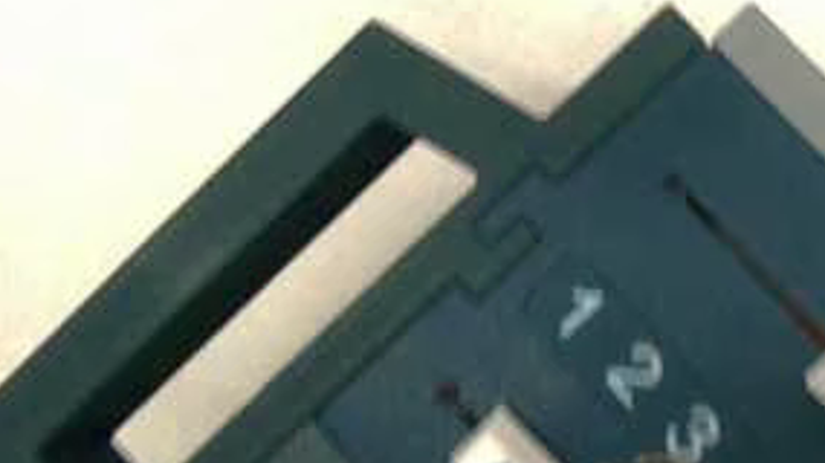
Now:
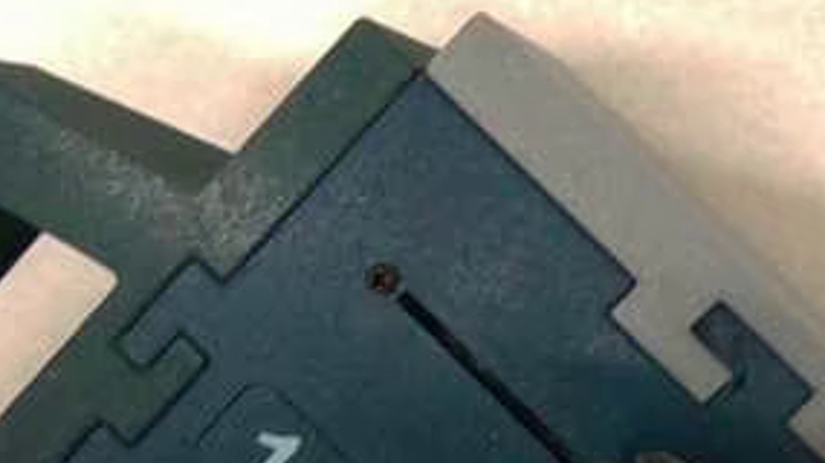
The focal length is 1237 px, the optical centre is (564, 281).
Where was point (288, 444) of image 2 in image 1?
[593, 297]
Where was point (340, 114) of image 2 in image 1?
[647, 69]
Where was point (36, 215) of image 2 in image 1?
[422, 134]
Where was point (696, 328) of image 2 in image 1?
out of view
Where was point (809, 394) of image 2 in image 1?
out of view
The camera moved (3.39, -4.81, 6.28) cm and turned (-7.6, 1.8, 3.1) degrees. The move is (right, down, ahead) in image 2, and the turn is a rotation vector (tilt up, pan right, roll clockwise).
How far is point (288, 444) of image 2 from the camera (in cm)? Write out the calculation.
Same point in image 1: (593, 297)
Lens distortion: small
With the camera's turn undone = (593, 297) rotated by (7.6, -1.8, -3.1) degrees = (551, 132)
Parallax in y = 132 − 444 = -312 px
Pixels from centre = 132 − 281 = -149 px
Depth = (focal length × move down − pixels from centre × move ahead) ÷ parallax = (1237 × (-4.81) − (-149) × 6.28) ÷ (-312) = (-5949.97 − (-935.72)) ÷ (-312) = -5014.25 ÷ (-312) = 16.1 cm
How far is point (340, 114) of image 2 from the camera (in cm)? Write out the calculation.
Same point in image 1: (647, 69)
Lens distortion: small
With the camera's turn undone = (647, 69) rotated by (7.6, -1.8, -3.1) degrees = (594, -108)
Parallax in x = 594 − 340 = 254 px
Pixels from centre = 594 − 564 = 30 px
Depth = (focal length × move right − pixels from centre × move ahead) ÷ parallax = (1237 × 3.39 − 30 × 6.28) ÷ 254 = (4193.43 − 188.4) ÷ 254 = 4005.03 ÷ 254 = 15.8 cm
